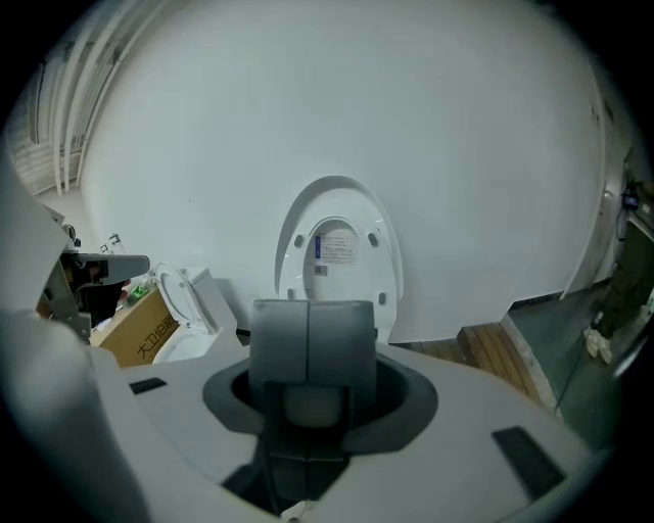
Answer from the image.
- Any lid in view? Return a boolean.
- true
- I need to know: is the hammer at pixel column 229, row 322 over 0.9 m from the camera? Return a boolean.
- not in view
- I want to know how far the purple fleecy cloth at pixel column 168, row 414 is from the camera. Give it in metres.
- not in the image
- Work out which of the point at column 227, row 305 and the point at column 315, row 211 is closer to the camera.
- the point at column 315, row 211
